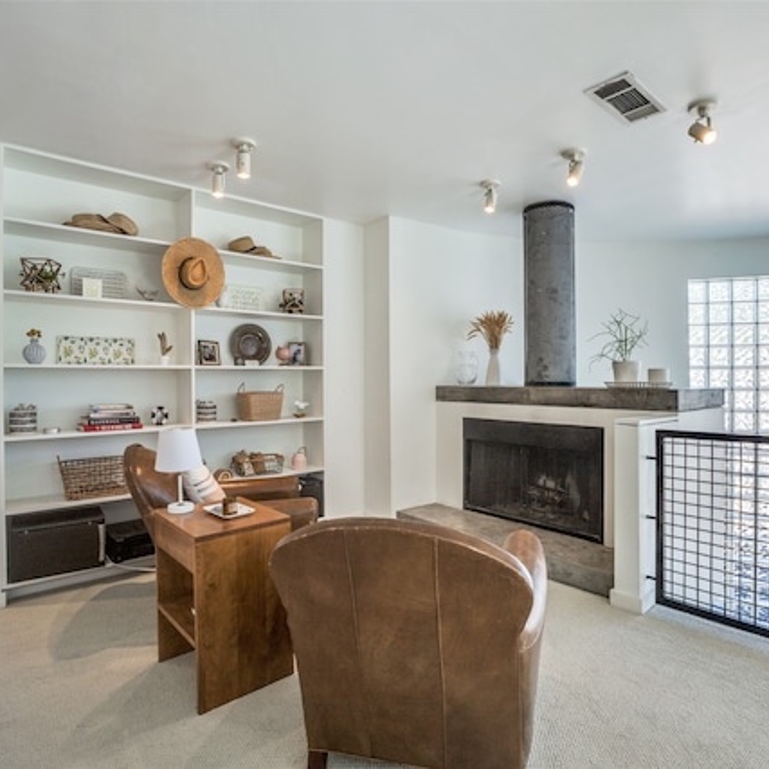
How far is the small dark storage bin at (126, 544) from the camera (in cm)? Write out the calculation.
Endpoints: (104, 541), (152, 541)
Real span: about 29.8 cm
Apparent span = 152 - 104 = 48 px
Focal length: about 510 px
Depth = focal length * real span / apparent span = 510 * 29.8 / 48 = 316.6 cm
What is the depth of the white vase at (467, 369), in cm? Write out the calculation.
Endpoints: (466, 348), (466, 385)
Real span: about 34.2 cm
Apparent span = 385 - 348 = 37 px
Depth = focal length * real span / apparent span = 510 * 34.2 / 37 = 471.4 cm
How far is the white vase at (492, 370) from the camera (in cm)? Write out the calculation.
Endpoints: (491, 349), (493, 386)
Real span: about 33.1 cm
Apparent span = sqrt((493 - 491)^2 + (386 - 349)^2) = 37 px
Depth = focal length * real span / apparent span = 510 * 33.1 / 37 = 456.2 cm
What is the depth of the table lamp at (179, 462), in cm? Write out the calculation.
Endpoints: (178, 427), (178, 514)
Real span: about 36.3 cm
Apparent span = 514 - 427 = 87 px
Depth = focal length * real span / apparent span = 510 * 36.3 / 87 = 212.8 cm
